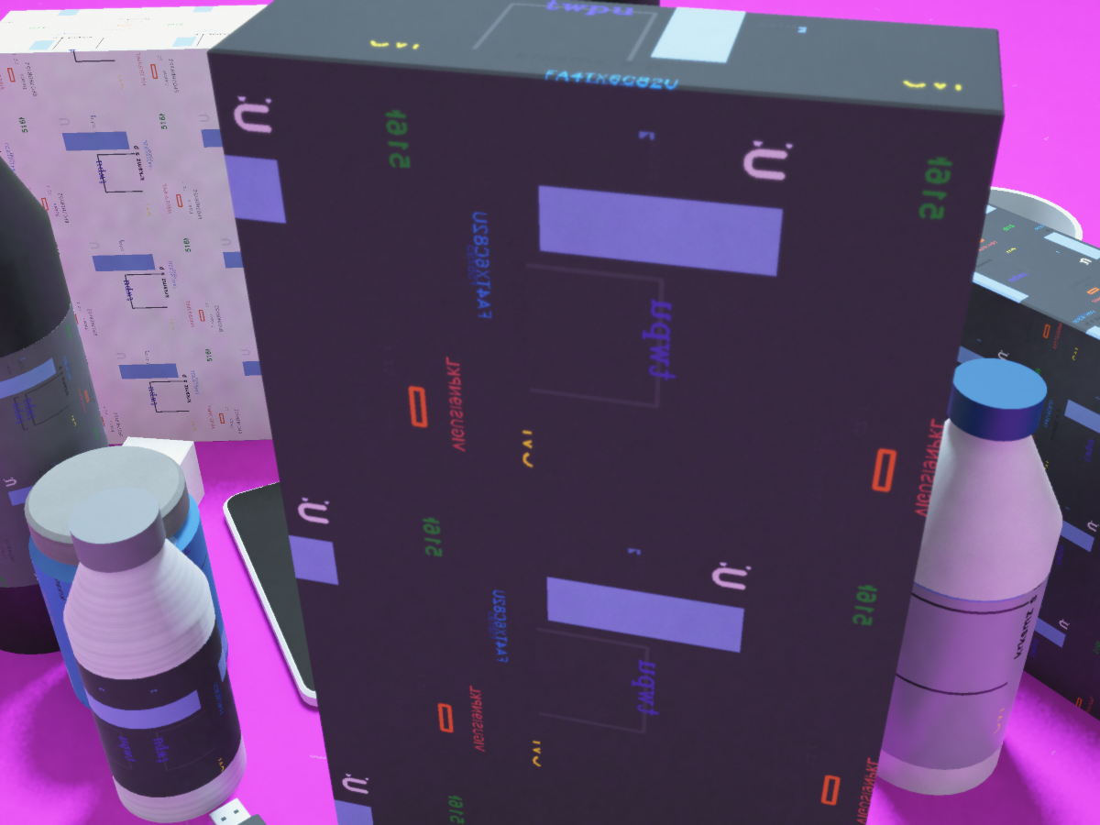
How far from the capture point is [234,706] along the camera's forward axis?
1.659 feet

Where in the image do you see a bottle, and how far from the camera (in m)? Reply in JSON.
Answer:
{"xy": [973, 585], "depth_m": 0.444}

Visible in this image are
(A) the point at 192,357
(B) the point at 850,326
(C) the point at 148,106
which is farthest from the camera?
(A) the point at 192,357

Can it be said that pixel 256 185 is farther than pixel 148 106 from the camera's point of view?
No

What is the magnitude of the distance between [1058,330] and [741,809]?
0.688 ft

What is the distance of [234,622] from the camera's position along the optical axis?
23.21 inches

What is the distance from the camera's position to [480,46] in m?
0.311

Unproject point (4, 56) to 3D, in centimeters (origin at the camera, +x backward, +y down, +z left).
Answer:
(-57.8, -15.7, 24.1)

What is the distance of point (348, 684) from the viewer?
433 millimetres

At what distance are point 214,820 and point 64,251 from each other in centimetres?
29.2

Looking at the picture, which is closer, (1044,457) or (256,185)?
(256,185)

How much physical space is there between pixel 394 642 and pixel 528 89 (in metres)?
0.193

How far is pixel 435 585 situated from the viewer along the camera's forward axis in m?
0.396

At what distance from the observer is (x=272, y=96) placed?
1.034 ft

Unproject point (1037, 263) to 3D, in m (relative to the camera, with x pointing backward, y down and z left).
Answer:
(-0.511, -0.058, -0.190)

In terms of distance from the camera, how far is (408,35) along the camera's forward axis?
12.52 inches

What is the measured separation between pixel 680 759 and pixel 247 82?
0.793 feet

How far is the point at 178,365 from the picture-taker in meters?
0.673
